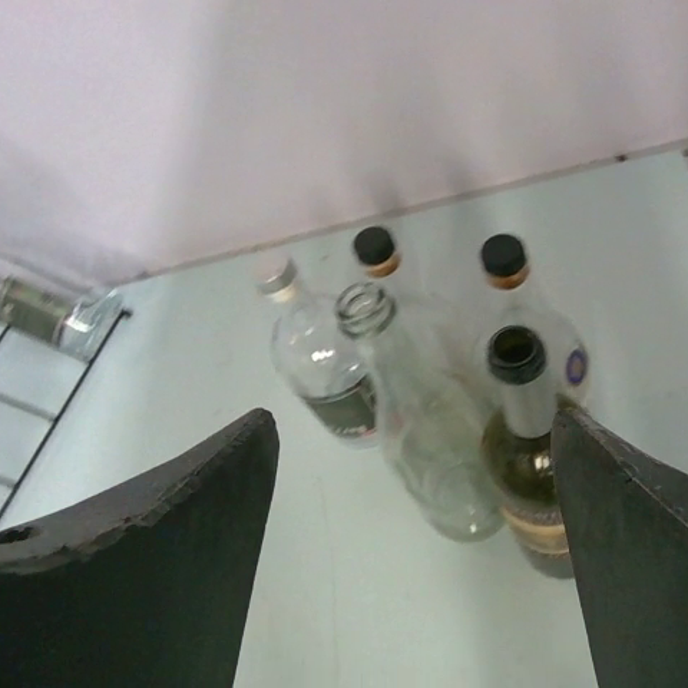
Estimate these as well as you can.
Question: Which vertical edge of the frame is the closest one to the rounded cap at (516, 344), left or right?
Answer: right

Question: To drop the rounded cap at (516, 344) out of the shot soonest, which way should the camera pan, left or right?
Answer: left

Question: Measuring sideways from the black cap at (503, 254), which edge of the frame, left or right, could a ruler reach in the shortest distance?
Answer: right

